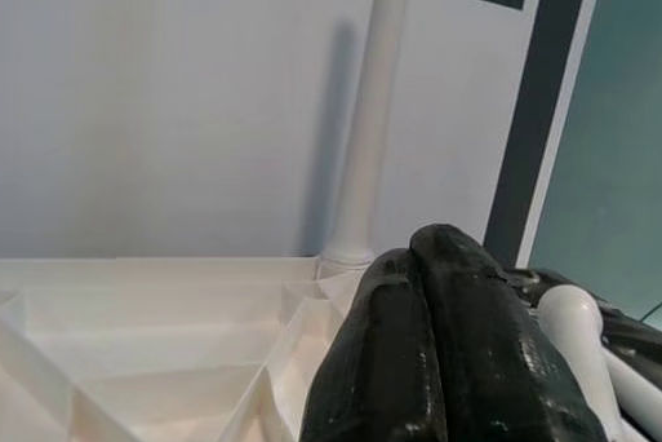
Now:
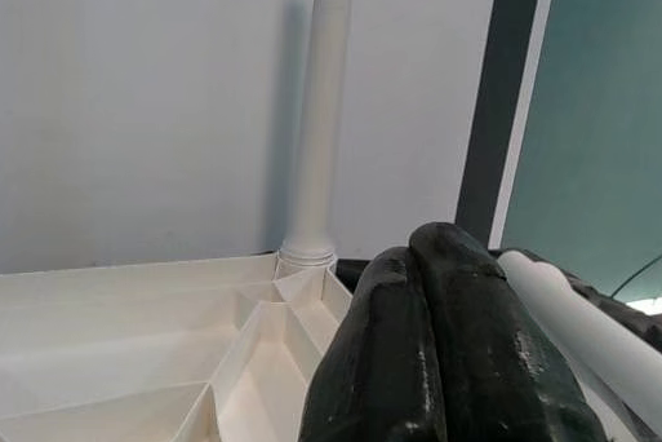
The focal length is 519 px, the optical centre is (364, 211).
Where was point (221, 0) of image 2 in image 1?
[280, 20]
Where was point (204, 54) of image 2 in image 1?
[262, 69]
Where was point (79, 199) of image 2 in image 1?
[139, 196]
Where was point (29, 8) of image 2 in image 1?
[111, 21]
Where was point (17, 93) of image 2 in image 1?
[94, 96]
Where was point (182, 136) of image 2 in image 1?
[236, 143]
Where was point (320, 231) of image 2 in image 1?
[363, 237]
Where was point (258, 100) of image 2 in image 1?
[308, 113]
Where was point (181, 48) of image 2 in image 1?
[241, 62]
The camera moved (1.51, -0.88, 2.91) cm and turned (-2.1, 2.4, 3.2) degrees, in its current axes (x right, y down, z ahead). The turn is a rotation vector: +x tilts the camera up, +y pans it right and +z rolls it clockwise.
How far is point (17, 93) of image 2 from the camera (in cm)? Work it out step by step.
Match in image 1: (94, 96)
Lens distortion: small
With the camera's turn undone = (94, 96) rotated by (2.1, -2.4, -3.2) degrees = (57, 89)
Parallax in x = 57 - 17 = 40 px
Pixels from centre = 57 - 364 = -307 px
Depth = (focal length · move right - pixels from centre · move ahead) / parallax = (519 · 1.51 - (-307) · 2.91) / 40 = (783.69 - (-893.37)) / 40 = 1677.06 / 40 = 41.9 cm
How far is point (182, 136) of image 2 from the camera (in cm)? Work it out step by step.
Match in image 1: (236, 143)
Lens distortion: small
With the camera's turn undone = (236, 143) rotated by (2.1, -2.4, -3.2) degrees = (208, 131)
Parallax in x = 208 - 182 = 26 px
Pixels from centre = 208 - 364 = -156 px
Depth = (focal length · move right - pixels from centre · move ahead) / parallax = (519 · 1.51 - (-156) · 2.91) / 26 = (783.69 - (-453.96)) / 26 = 1237.65 / 26 = 47.6 cm
